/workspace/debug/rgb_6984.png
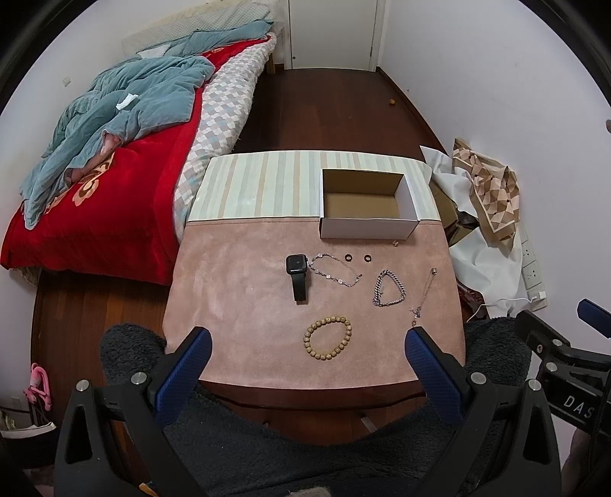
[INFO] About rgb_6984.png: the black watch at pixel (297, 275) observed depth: 37.3 cm
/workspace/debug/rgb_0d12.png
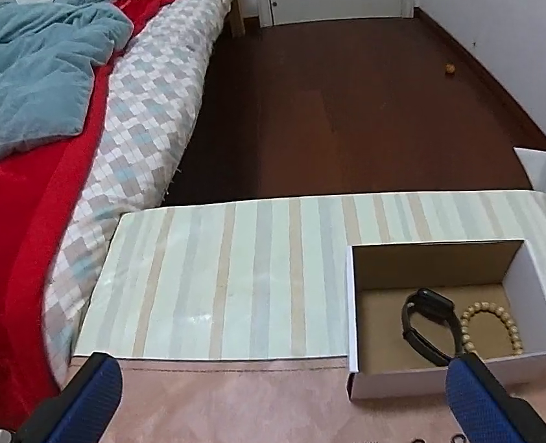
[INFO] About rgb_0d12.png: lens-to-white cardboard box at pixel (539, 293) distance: 29.1 cm
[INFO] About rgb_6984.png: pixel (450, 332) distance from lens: 36.7 cm
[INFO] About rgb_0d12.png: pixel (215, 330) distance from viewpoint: 38.2 cm
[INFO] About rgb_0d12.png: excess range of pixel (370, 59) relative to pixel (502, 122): 42.9 cm
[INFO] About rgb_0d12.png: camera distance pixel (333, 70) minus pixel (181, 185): 43.5 cm
